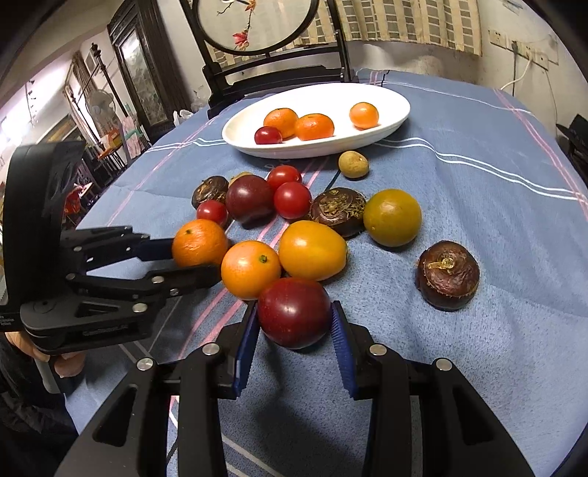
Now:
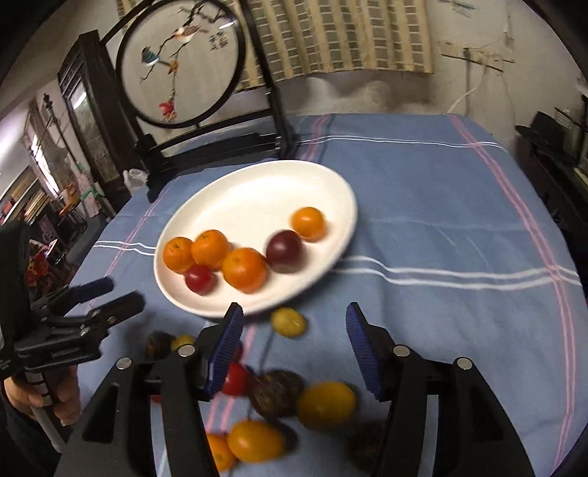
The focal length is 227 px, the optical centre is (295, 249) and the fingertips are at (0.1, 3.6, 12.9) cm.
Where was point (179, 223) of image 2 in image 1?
[245, 116]
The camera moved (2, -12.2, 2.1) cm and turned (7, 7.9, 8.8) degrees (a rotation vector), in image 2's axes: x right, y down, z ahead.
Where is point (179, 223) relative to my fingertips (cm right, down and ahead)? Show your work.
Match in image 1: (245, 116)
Lens distortion: too large to triangulate
Depth ≈ 30.5 cm
Right of the camera ≈ -17.2 cm
Down from the camera ≈ -3.9 cm
From the fingertips = (right, down, depth) - fingertips = (-17.2, -3.9, 30.5) - (0.1, 3.6, 12.9) = (-17.3, -7.5, 17.6) cm
Between the fingers? no
